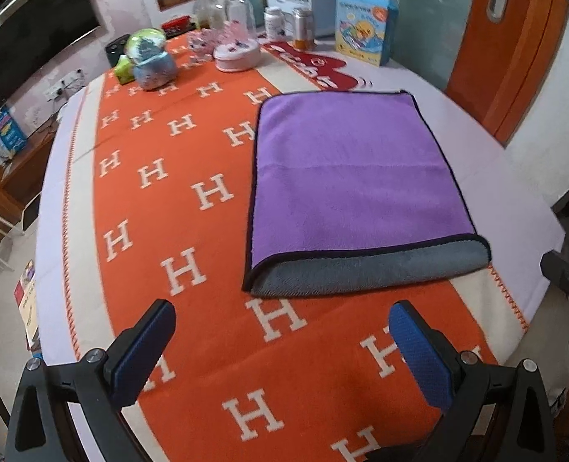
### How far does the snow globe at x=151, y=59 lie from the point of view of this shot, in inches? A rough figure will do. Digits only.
16

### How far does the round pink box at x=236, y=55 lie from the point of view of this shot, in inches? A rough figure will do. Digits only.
17

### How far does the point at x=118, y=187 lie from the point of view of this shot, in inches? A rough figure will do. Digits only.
13

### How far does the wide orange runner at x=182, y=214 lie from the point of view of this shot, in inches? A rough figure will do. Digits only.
12

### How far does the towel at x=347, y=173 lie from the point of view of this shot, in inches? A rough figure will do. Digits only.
13

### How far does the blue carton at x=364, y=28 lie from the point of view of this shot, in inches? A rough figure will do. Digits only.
16

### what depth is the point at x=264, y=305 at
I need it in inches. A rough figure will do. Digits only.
10

